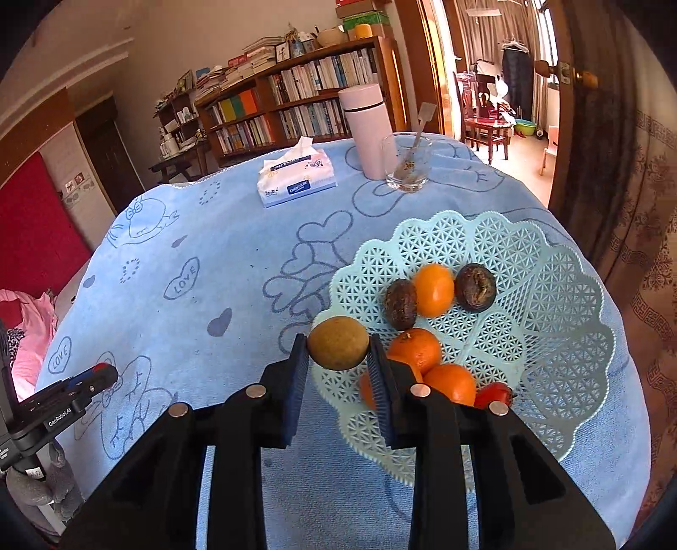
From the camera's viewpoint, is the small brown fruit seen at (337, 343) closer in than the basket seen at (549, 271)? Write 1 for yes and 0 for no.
1

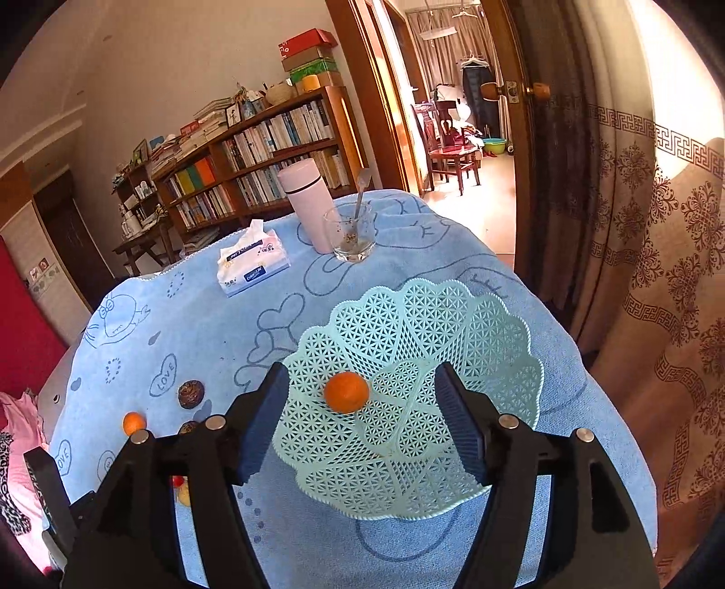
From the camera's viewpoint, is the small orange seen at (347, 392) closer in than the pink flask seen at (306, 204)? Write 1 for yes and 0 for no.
1

